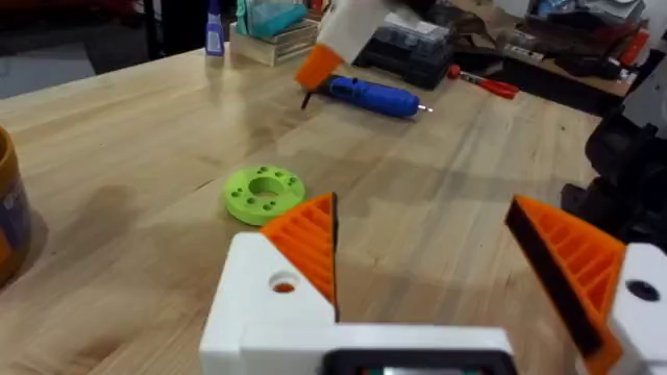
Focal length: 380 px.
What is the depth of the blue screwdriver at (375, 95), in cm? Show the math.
Physical size: about 4.5 cm
Edge pixels: (372, 111), (378, 84)
Size in pixels = sqrt((378 - 372)^2 + (111 - 84)^2) = 28 px
Depth = focal length * physical size / size in pixels = 380 * 4.5 / 28 = 61.1 cm
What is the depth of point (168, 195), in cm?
41.1
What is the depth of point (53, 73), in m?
1.137
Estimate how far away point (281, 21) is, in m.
0.752
